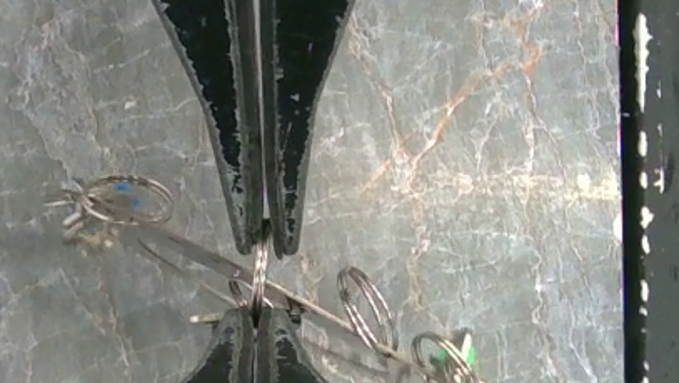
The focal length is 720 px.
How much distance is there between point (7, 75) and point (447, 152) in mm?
206

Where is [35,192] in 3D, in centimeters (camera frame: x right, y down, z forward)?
(-13.8, 0.0, 31.6)

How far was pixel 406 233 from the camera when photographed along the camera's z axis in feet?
1.074

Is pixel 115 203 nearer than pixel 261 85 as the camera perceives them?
No

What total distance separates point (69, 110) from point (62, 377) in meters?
0.121

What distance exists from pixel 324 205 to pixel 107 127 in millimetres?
105

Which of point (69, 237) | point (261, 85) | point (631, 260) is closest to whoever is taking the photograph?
point (261, 85)

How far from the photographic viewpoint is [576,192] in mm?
337

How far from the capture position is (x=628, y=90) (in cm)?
35.1

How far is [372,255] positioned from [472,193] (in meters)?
0.053

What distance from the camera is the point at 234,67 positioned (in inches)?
4.38

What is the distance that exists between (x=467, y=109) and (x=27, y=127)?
202 millimetres

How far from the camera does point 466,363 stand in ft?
1.047

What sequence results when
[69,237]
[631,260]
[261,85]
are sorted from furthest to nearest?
[631,260]
[69,237]
[261,85]

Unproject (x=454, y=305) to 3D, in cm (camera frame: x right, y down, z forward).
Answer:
(5.0, 5.1, 32.4)

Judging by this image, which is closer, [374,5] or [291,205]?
[291,205]

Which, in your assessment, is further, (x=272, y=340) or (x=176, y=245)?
(x=176, y=245)

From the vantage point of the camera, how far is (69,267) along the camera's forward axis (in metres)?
0.311

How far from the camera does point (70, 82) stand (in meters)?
0.326

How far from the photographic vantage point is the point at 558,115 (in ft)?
1.124

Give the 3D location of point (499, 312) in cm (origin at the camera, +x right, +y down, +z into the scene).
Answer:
(7.0, 5.4, 32.5)

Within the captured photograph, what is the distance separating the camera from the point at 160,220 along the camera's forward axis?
0.319 meters

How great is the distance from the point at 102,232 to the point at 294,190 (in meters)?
0.210
